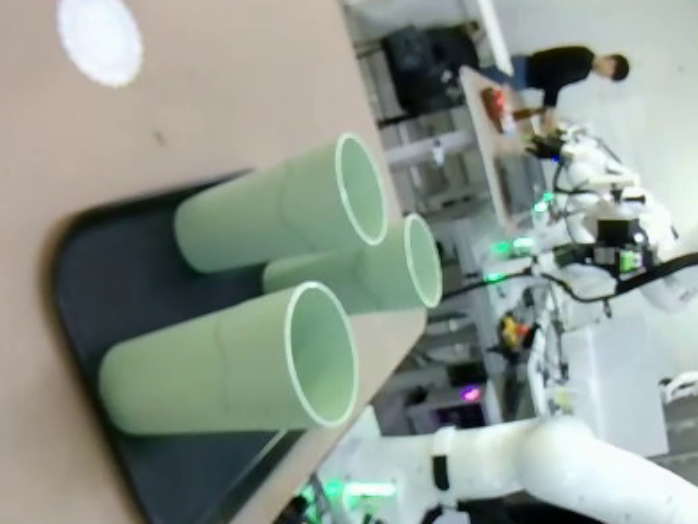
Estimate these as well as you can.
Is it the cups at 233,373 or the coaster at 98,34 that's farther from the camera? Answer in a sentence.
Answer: Of the cups at 233,373 and the coaster at 98,34, the camera is farther from the coaster.
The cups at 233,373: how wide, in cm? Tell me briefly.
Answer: The width of the cups at 233,373 is 7.5 cm.
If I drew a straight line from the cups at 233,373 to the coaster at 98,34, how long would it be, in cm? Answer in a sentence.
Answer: The cups at 233,373 and the coaster at 98,34 are 31.9 cm apart.
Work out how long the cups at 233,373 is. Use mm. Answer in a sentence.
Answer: The maximum extent of the cups at 233,373 is roughly 174 mm.
